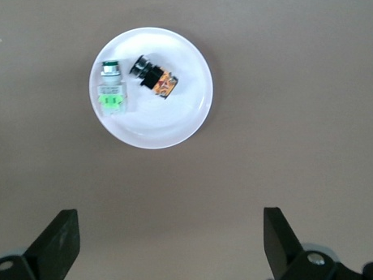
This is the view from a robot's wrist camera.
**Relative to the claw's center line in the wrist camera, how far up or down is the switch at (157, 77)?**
0.057 m up.

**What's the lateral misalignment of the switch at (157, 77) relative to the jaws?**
Close to 0.037 m left.

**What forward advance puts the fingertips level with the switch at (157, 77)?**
0.302 m in the pointing direction.

